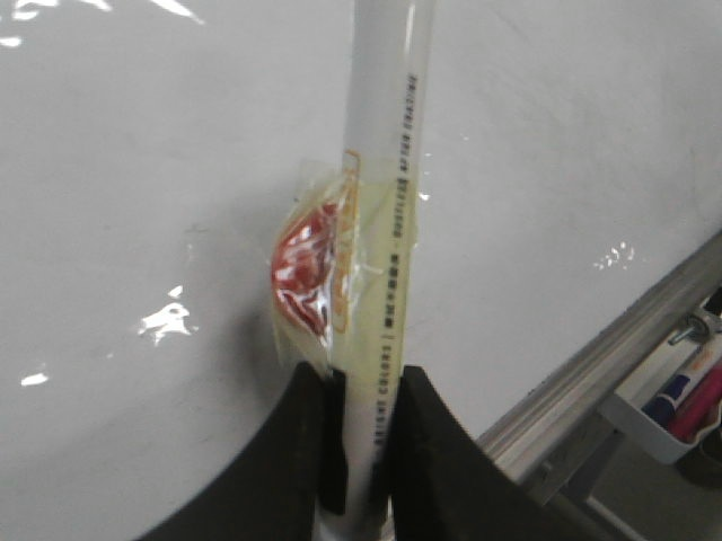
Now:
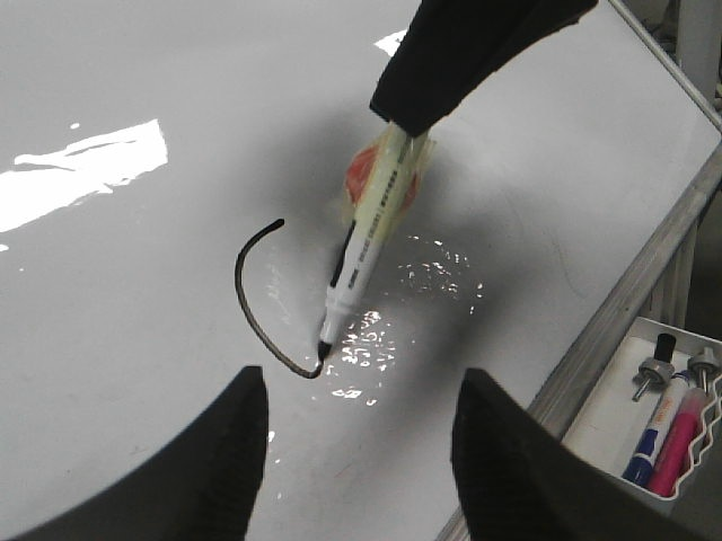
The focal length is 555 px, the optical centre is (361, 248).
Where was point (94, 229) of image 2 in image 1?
out of view
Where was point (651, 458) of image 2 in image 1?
[676, 402]
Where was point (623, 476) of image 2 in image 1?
[643, 409]
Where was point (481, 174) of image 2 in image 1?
[640, 37]
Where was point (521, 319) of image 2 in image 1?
[636, 220]
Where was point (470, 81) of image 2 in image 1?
moved
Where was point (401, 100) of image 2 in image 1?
moved
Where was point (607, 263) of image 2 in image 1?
out of view
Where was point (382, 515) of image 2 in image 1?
[448, 380]
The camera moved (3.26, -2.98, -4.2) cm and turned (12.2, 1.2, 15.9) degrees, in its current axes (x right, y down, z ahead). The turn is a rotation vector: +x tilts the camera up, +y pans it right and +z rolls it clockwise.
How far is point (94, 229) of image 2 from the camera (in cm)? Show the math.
Same point in image 1: out of view, so can't triangulate
Depth ~ 20.5 cm
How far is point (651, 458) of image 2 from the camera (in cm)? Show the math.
Same point in image 1: (676, 402)
Lens distortion: small
Corrected for the turn = (676, 402) rotated by (-12.2, -1.2, -15.9) degrees = (730, 435)
Parallax in x = 730 - 651 = 79 px
Pixels from centre = 730 - 361 = 369 px
Depth = (focal length * move right - pixels from centre * move ahead) / parallax = (555 * 3.26 - 369 * (-4.2)) / 79 = (1809.3 - (-1549.8)) / 79 = 3359.1 / 79 = 42.5 cm
